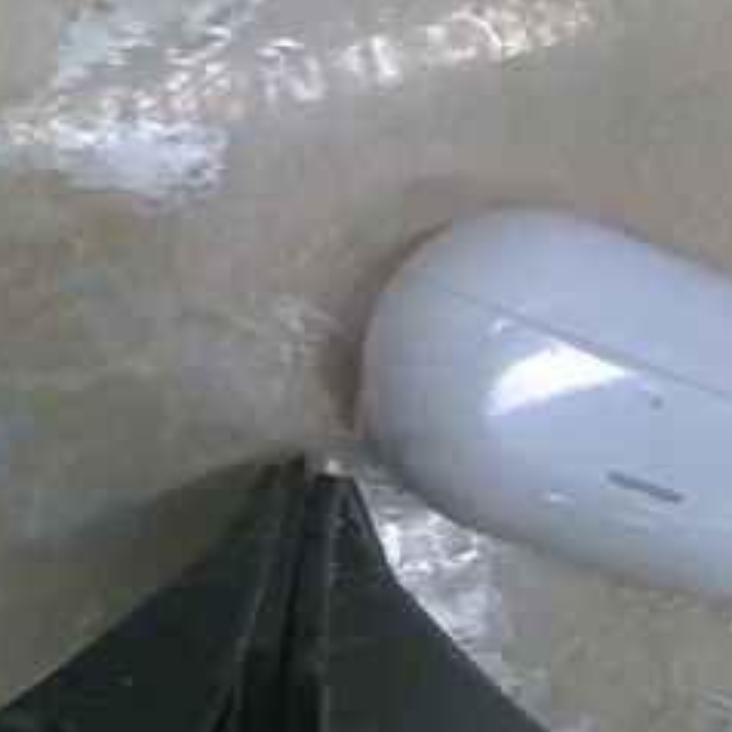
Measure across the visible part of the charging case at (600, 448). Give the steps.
Physical span ≈ 3.9 cm
Edge pixels: (558, 556), (677, 256)
Apparent span = √((677 − 558)² + (556 − 256)²) = 323 px
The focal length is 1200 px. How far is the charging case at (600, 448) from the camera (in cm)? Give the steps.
Depth = focal length × physical span ÷ apparent span = 1200 × 3.9 ÷ 323 = 14.5 cm
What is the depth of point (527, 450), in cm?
13.5
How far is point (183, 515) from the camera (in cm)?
14.9
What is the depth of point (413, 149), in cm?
15.4
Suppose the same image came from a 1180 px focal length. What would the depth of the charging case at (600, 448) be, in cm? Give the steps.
Depth = focal length × physical span ÷ apparent span = 1180 × 3.9 ÷ 323 = 14.2 cm
